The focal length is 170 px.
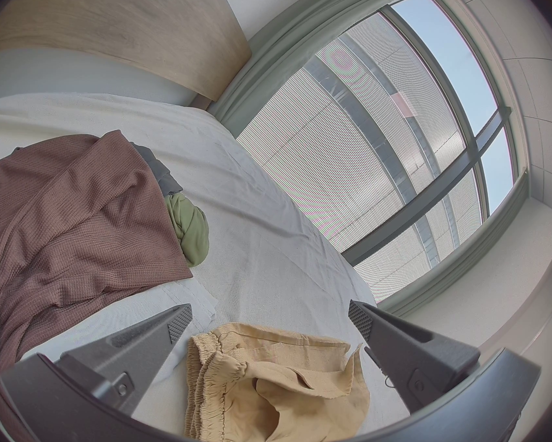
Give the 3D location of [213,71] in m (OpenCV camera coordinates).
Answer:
(-0.307, -0.767, 0.651)

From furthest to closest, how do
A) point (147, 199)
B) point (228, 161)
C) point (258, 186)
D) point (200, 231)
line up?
point (258, 186) > point (228, 161) > point (200, 231) > point (147, 199)

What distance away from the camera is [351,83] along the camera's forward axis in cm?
91.3

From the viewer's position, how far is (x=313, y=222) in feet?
4.38

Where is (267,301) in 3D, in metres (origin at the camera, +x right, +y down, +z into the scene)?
(-0.017, 0.168, 0.332)

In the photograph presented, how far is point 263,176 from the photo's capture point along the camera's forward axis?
0.95 m

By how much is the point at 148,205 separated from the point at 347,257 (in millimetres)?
1502

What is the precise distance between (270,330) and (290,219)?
0.58 metres

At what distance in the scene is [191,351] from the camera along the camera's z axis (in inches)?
5.38

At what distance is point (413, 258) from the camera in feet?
4.44

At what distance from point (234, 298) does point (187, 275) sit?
0.342ft

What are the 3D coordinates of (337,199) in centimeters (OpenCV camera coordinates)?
(47.3, -16.0, 124.9)

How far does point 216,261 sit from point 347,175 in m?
1.15

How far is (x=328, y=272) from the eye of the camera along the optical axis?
0.76 metres

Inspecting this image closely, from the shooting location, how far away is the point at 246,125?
1.00 meters

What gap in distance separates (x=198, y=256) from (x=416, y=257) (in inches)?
73.64

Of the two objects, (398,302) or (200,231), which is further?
(398,302)

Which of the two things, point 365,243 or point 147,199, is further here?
point 365,243

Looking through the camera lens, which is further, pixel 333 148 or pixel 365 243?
pixel 365 243

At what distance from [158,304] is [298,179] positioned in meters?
1.16

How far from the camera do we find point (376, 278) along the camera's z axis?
1.47m

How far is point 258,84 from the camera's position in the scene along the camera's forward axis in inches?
32.69

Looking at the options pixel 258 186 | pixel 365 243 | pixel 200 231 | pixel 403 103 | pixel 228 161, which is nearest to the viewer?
pixel 200 231
